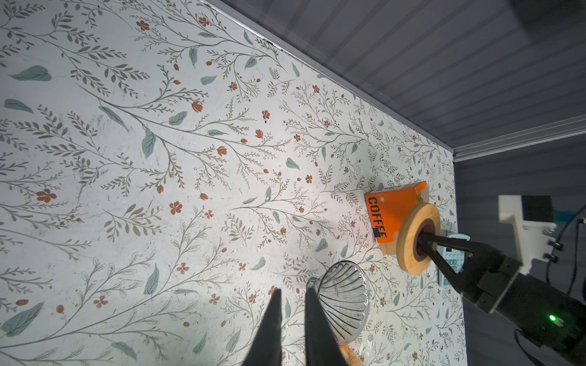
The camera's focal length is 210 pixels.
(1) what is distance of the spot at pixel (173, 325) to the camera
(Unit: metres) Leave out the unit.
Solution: 0.271
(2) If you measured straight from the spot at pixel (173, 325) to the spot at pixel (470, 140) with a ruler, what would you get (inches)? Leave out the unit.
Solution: 38.4
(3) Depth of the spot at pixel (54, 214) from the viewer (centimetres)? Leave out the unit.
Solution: 23.2
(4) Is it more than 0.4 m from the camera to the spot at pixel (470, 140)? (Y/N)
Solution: Y.
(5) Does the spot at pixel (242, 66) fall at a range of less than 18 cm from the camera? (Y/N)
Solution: N.
